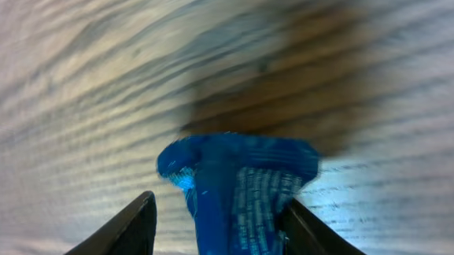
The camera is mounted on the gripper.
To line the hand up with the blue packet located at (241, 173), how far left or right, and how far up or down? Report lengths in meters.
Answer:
0.009 right / 0.018 up
